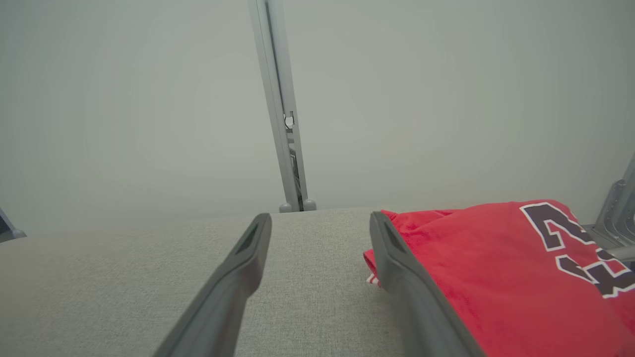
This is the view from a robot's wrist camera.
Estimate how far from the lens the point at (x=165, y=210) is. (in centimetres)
about 78.2 centimeters

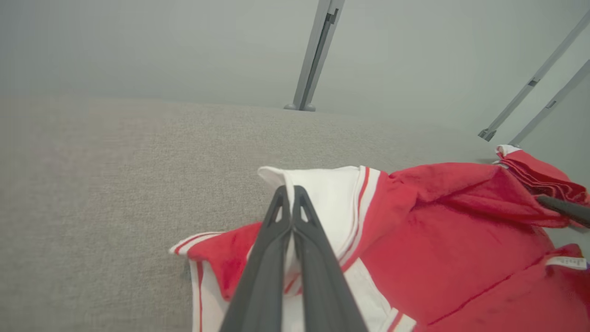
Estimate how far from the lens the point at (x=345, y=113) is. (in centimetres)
about 80.0 centimeters

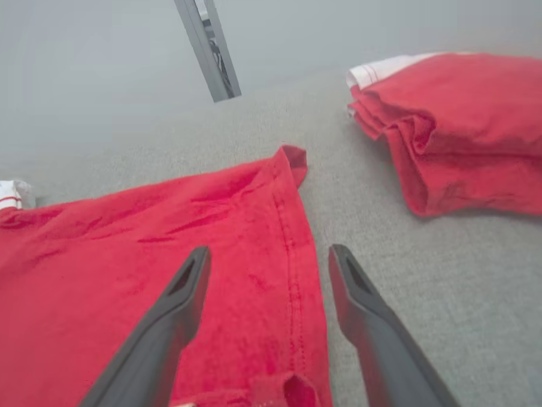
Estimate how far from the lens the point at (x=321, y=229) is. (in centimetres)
about 19.2 centimeters

